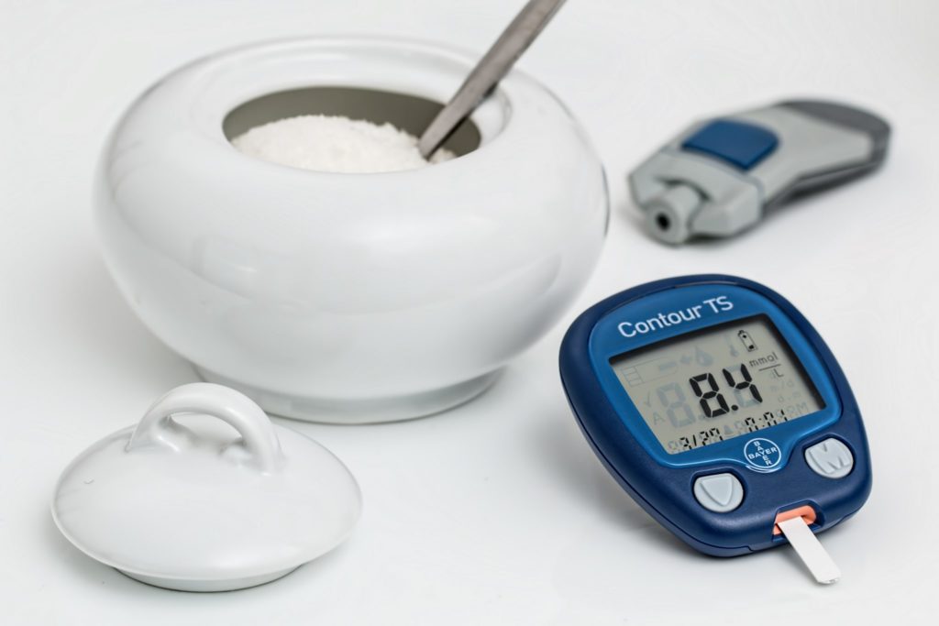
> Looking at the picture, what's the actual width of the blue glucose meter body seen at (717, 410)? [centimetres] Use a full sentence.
The width across the blue glucose meter body seen at (717, 410) works out to 5.6 centimetres.
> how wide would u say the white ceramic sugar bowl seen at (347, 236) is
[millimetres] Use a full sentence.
The true width of the white ceramic sugar bowl seen at (347, 236) is 113 millimetres.
